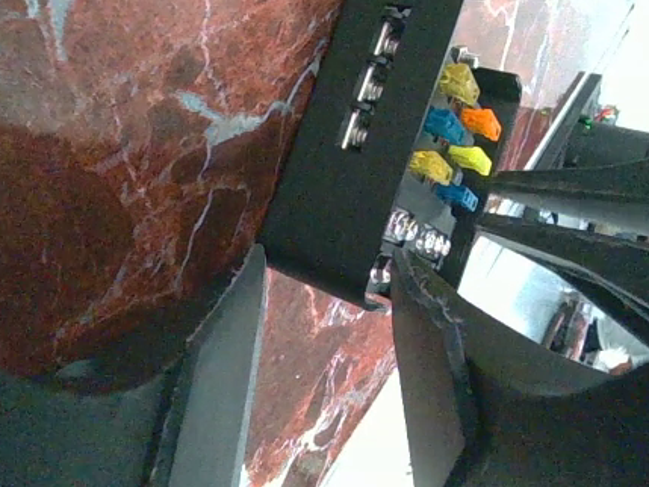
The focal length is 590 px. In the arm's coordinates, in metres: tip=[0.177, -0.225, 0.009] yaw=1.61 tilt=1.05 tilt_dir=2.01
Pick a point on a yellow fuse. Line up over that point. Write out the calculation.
Yellow fuse: at (471, 158)
Where the gripper would land: (305, 254)
Gap right in the picture ≈ 0.065 m
Gap up in the picture ≈ 0.003 m
Picture right, in the arm's axes = (cos(yaw), sin(yaw)) = (cos(1.61), sin(1.61)) = (-0.039, 0.999)
Picture up, in the arm's axes = (-sin(yaw), cos(yaw)) = (-0.999, -0.039)
Move = gap right * picture right + gap up * picture up = 0.065 * (-0.039, 0.999) + 0.003 * (-0.999, -0.039) = (-0.006, 0.065) m
Target = tip + move = (0.177, -0.225) + (-0.006, 0.065) = (0.171, -0.160) m
Length of the move = sqrt((-0.006)^2 + 0.065^2) = 0.065 m
Lined up before moving (within 0.02 m)? 0.065 >= 0.02, so no
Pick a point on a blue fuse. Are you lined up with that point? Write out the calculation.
Blue fuse: at (444, 124)
Where the gripper would land: (305, 254)
Gap right in the picture ≈ 0.038 m
Gap up in the picture ≈ 0.026 m
Picture right, in the arm's axes = (cos(yaw), sin(yaw)) = (cos(1.61), sin(1.61)) = (-0.039, 0.999)
Picture up, in the arm's axes = (-sin(yaw), cos(yaw)) = (-0.999, -0.039)
Move = gap right * picture right + gap up * picture up = 0.038 * (-0.039, 0.999) + 0.026 * (-0.999, -0.039) = (-0.027, 0.037) m
Target = tip + move = (0.177, -0.225) + (-0.027, 0.037) = (0.150, -0.188) m
Length of the move = sqrt((-0.027)^2 + 0.037^2) = 0.046 m
Lined up (within 0.02 m)? 0.046 >= 0.02, so no
